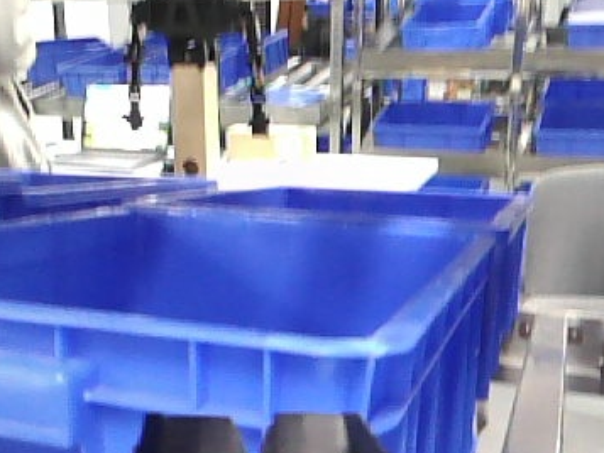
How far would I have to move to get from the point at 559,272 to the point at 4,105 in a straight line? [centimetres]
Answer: Estimated: 107.7 cm.
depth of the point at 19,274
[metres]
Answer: Estimated at 0.574 m.
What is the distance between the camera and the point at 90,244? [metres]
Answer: Roughly 0.660 m from the viewpoint.
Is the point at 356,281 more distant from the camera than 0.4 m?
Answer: Yes
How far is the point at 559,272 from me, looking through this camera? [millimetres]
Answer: It's 1535 mm away.
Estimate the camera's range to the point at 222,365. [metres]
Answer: It's about 0.266 m away.
